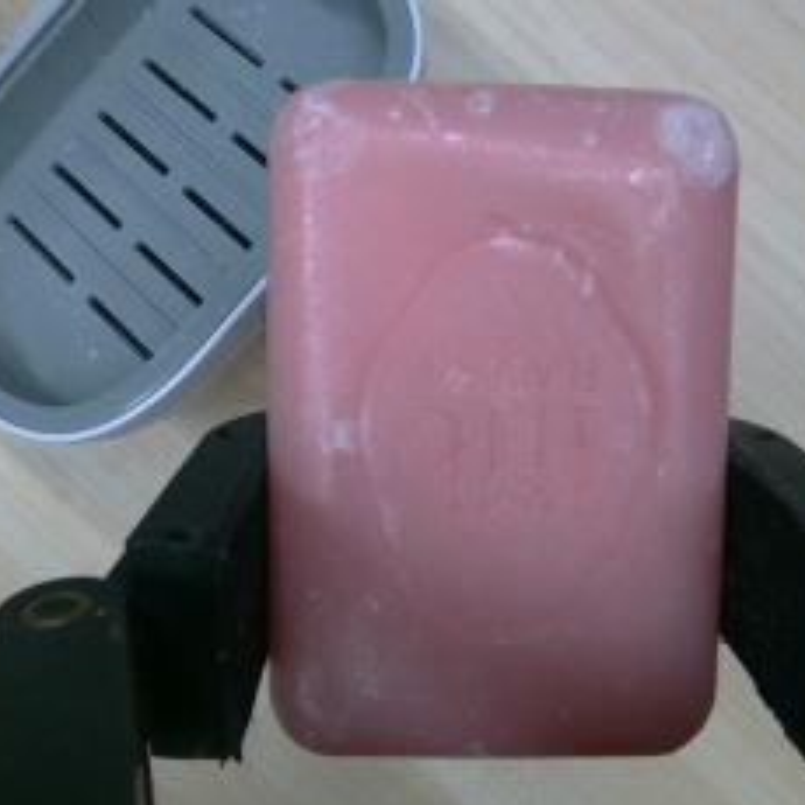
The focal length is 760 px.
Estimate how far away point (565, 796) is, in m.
0.210
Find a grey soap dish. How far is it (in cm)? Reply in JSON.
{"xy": [40, 194], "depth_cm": 17.7}
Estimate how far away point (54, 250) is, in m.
0.174
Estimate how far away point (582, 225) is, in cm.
7.8
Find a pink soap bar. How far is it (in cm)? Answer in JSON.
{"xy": [505, 218], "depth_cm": 7.8}
